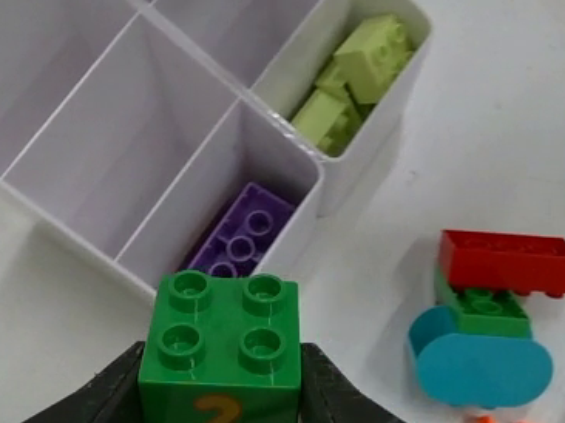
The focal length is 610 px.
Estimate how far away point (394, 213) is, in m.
0.342
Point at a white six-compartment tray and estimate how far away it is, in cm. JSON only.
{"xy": [116, 76], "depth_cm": 26.3}
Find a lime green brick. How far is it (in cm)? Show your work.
Pixel: (219, 372)
Endpoints: (143, 352), (299, 361)
Span in the image = sqrt((299 - 143)^2 + (361 - 352)^2) = 156 px
Real span: about 3.1 cm
Distance = focal length * real span / span in the image = 610 * 3.1 / 156 = 12.1 cm
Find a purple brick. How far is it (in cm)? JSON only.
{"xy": [258, 215], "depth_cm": 30.0}
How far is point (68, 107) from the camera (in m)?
0.247
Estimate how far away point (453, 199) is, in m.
0.342
